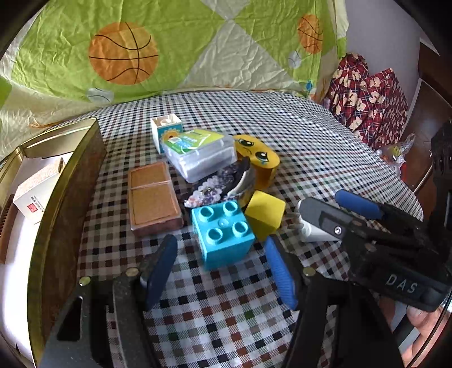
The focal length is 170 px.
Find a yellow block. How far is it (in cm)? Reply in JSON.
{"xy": [264, 214], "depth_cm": 12.8}
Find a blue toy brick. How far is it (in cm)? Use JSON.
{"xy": [223, 232], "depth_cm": 9.9}
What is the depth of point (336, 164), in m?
0.243
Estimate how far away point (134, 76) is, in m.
0.278
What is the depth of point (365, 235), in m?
0.070
